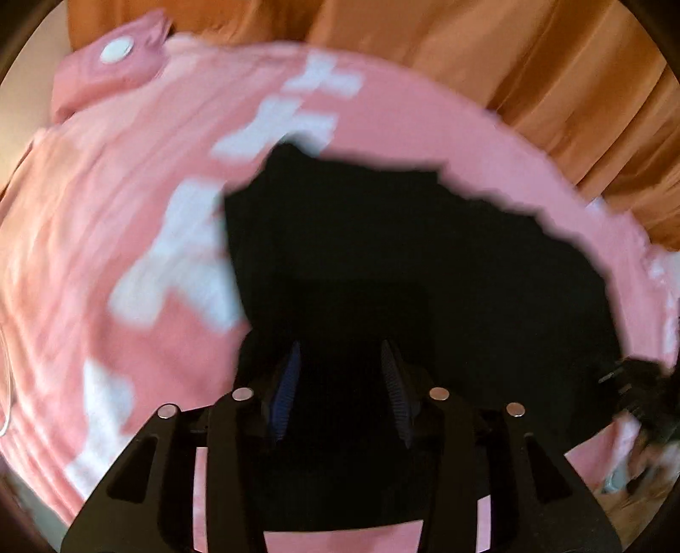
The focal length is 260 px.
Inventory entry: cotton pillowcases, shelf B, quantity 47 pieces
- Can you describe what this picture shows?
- A gripper with dark fingers is held over a piece of black cloth spread on a pink surface with pale shapes, with orange-brown draped fabric behind.
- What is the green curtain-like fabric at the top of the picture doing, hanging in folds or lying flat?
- It hangs in folds, but it's orange-brown, not green.
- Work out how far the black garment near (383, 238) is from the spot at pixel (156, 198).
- 161 mm
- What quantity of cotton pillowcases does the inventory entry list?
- 47 pieces
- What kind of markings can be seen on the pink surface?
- It has pale, whitish shapes with irregular outlines scattered across it.
